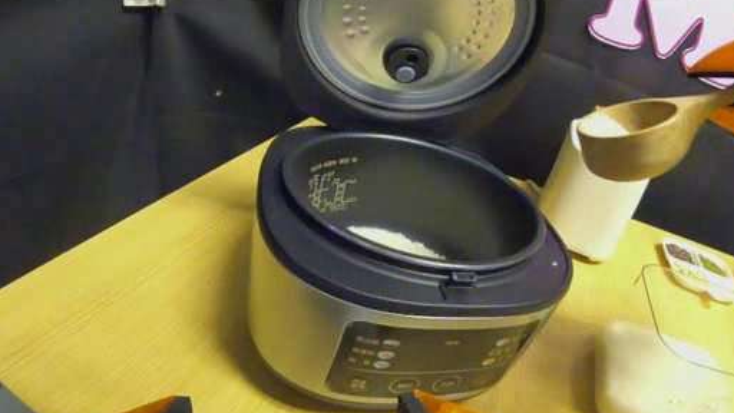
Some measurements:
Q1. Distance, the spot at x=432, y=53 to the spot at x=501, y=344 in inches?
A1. 11.0 inches

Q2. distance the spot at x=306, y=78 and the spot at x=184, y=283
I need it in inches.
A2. 9.7 inches

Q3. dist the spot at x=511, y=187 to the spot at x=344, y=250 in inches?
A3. 7.3 inches

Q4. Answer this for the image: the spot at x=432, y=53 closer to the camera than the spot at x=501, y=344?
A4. no

